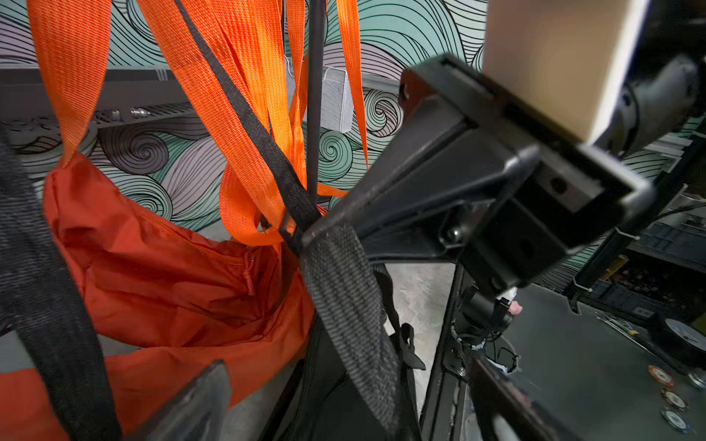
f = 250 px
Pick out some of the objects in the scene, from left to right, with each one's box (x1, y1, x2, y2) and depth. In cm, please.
orange strap: [27, 0, 111, 165]; 15.9 cm
orange strap: [140, 0, 285, 245]; 19.7 cm
black metal pole: [420, 263, 472, 440]; 41.5 cm

